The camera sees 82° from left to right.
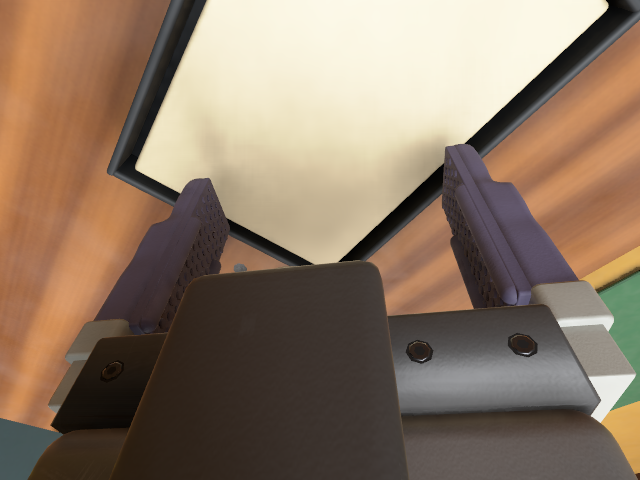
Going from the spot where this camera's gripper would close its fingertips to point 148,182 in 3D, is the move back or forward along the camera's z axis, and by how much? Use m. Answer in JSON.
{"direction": "forward", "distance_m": 0.024}

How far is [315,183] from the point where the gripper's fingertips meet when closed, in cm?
2.2

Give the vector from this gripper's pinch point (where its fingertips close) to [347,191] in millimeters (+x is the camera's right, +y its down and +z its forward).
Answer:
(10, -3, 23)

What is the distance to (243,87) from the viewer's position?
0.149m

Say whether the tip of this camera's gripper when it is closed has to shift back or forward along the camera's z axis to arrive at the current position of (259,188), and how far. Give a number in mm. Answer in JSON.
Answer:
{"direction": "forward", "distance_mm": 24}

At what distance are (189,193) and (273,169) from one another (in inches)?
1.72

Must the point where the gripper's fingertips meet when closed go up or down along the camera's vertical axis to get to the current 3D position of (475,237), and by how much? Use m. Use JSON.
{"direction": "down", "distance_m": 0.020}

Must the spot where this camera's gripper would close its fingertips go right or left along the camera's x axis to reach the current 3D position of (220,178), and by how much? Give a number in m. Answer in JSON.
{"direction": "left", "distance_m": 0.051}

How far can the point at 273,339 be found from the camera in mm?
48

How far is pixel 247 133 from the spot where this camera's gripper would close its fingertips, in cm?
4.4

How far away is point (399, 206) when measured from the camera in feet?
0.643

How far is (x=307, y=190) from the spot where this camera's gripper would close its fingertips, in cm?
2.6

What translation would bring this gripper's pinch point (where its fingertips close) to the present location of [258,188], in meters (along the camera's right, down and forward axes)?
(-0.033, -0.004, 0.024)

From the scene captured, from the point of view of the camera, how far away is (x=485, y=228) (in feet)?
0.340

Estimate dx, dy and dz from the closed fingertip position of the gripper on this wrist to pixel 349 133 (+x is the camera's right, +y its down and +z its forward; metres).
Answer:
(0.010, -0.025, 0.004)

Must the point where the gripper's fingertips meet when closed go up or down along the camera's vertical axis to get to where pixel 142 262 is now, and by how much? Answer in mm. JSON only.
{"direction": "down", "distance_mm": 28}

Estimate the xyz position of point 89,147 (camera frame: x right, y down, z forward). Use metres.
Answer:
(-0.121, -0.048, 0.193)

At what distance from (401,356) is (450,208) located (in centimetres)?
8.8

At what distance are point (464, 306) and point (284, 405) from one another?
0.833ft

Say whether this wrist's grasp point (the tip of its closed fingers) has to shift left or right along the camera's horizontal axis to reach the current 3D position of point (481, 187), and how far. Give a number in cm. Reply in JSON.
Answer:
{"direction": "right", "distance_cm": 4.8}
